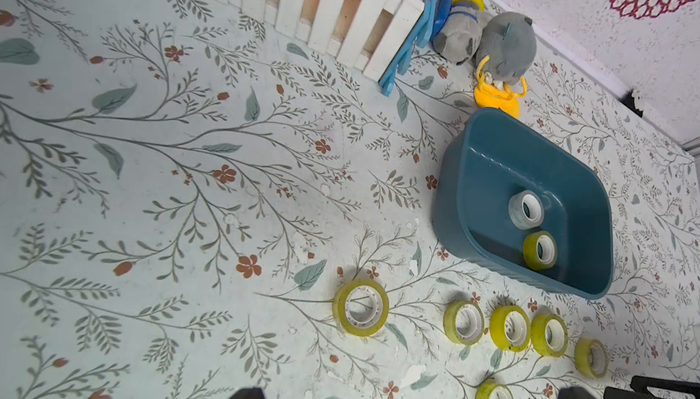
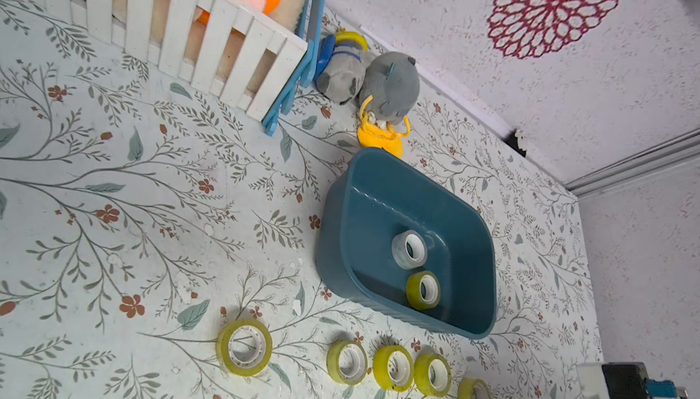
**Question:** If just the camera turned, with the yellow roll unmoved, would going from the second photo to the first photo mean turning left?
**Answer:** yes

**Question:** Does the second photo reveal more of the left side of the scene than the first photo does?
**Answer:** no

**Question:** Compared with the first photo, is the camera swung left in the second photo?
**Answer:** no

